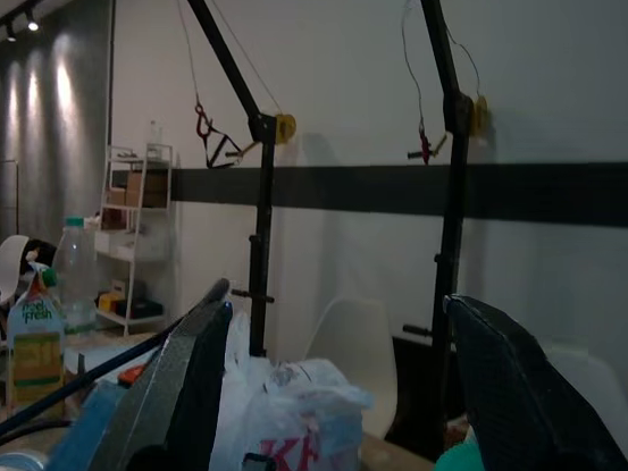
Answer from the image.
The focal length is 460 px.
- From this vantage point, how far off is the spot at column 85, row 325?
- 0.788m
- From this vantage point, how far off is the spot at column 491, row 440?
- 0.085m
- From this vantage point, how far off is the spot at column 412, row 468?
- 0.587m
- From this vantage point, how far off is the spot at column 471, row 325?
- 0.098m
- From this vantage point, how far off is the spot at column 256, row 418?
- 0.473m
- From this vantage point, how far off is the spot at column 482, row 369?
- 0.092m
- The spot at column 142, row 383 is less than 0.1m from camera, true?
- yes
